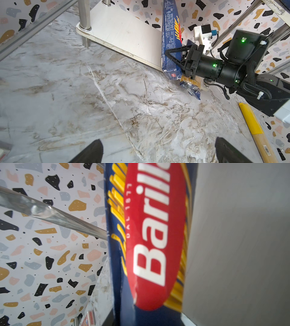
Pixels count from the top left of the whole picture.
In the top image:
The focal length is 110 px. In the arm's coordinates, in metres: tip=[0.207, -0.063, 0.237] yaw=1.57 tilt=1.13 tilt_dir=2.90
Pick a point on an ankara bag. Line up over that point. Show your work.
Ankara bag: pixel (191, 89)
Going straight down, the gripper lands at: (112, 160)
Gap right in the image ≈ 0.197 m
Gap up in the image ≈ 0.184 m
Image right, in the arm's axes = (cos(yaw), sin(yaw)) = (cos(1.57), sin(1.57)) = (0.001, 1.000)
Image up, in the arm's axes = (-sin(yaw), cos(yaw)) = (-1.000, 0.001)
Move = gap right · image right + gap up · image up = 0.197 · (0.001, 1.000) + 0.184 · (-1.000, 0.001) = (-0.184, 0.197) m
Goal = tip + move = (0.207, -0.063) + (-0.184, 0.197) = (0.023, 0.134) m
Length of the move = √((-0.184)² + 0.197²) = 0.270 m
Lined up before moving (within 0.02 m)? 0.270 ≥ 0.02, so no
